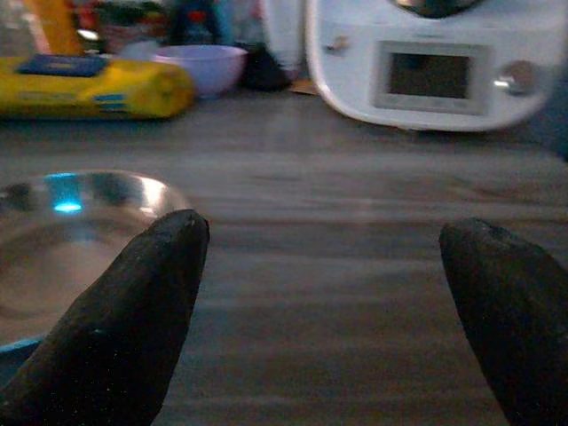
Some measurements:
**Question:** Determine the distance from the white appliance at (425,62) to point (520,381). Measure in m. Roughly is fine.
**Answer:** 0.40 m

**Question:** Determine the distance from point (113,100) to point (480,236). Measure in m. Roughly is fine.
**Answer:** 0.41 m

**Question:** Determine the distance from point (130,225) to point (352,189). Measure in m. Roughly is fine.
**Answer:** 0.17 m

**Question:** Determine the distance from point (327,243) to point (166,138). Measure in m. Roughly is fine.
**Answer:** 0.24 m

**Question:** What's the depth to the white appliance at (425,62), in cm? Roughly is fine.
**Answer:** 40 cm

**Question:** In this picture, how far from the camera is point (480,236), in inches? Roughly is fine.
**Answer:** 3 in

